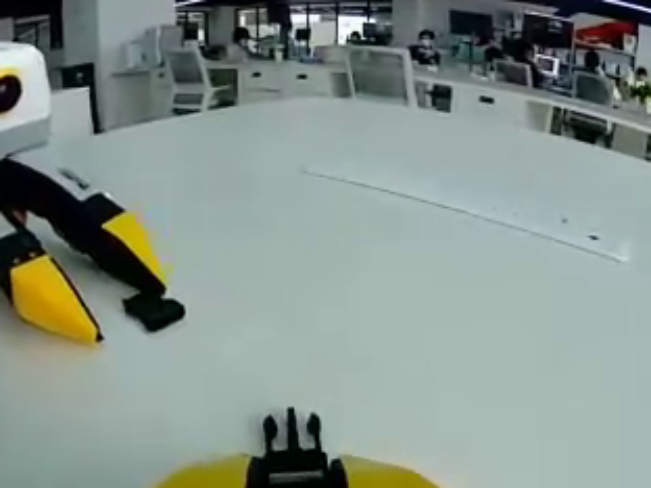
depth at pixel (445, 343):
7 inches
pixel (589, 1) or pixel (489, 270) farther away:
pixel (589, 1)
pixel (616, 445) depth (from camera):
5 inches
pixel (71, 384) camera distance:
6 inches
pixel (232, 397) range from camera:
6 inches
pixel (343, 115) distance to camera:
30 inches
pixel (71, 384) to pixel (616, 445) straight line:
9 inches
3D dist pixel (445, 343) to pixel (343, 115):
25 inches
